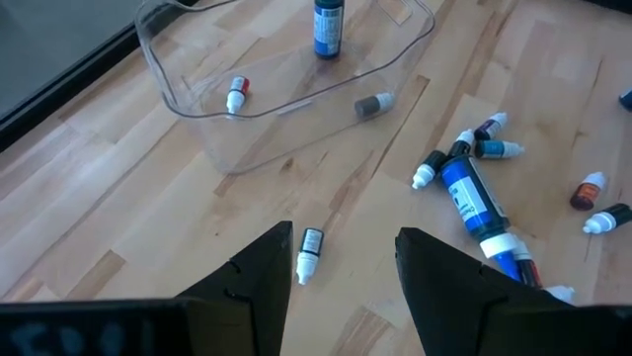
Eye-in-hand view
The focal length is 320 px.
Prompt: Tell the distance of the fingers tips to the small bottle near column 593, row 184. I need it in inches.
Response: About 13.1 in.

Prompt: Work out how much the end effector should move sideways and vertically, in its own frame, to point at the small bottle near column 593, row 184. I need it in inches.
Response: 10.3 in to the right, then 2.1 in down.

